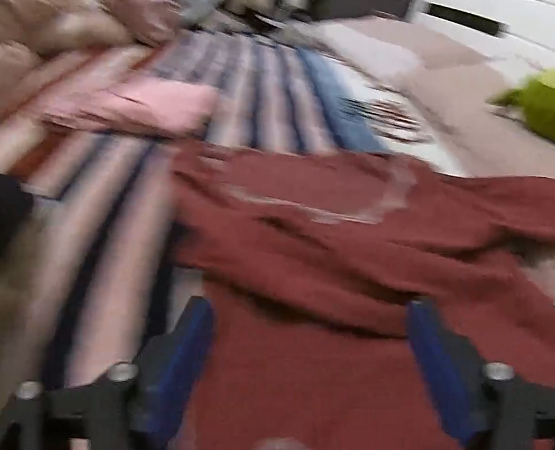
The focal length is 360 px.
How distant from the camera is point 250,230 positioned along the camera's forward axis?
0.30 m

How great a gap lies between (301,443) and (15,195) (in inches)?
11.03

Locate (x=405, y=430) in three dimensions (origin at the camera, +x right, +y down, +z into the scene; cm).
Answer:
(7.6, 12.9, 18.2)

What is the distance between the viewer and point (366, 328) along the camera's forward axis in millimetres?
239

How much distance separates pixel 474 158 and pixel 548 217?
0.625ft

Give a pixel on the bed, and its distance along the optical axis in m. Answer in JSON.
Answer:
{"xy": [254, 96], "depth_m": 0.654}

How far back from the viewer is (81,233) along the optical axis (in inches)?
11.44

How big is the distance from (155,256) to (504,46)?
1099mm

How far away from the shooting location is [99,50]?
82.9 cm

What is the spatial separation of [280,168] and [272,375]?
27.0 cm

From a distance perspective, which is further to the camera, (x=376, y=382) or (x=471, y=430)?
(x=376, y=382)

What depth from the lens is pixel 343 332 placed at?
23.9 cm

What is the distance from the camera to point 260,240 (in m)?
0.30

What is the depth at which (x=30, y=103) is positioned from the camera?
0.51m

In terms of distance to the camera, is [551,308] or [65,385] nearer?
[65,385]

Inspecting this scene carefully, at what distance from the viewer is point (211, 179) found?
371 millimetres

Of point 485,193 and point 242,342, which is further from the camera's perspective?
point 485,193

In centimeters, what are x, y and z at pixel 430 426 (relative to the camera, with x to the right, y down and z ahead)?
(9.4, 13.1, 18.4)
